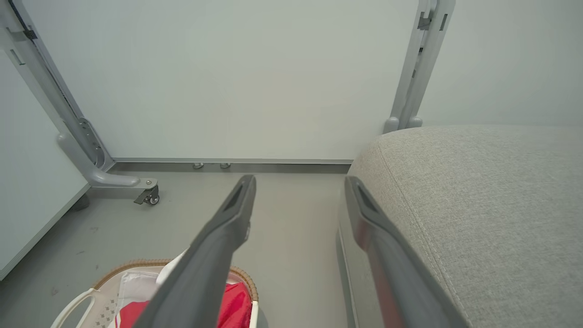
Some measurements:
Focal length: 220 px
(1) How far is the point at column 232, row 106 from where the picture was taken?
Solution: Approx. 642 mm.
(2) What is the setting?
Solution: It is an indoor space with a plain grey floor, enclosed by white panels on grey metal frames.
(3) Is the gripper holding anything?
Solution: No, the gripper is open with nothing between its fingers.
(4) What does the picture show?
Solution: A gripper's two grey fingers point toward a grey floor, with a basket holding red and white items at the lower left, a beige upholstered piece of furniture on the right, and white panels behind.
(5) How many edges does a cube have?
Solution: A cube has twelve edges.
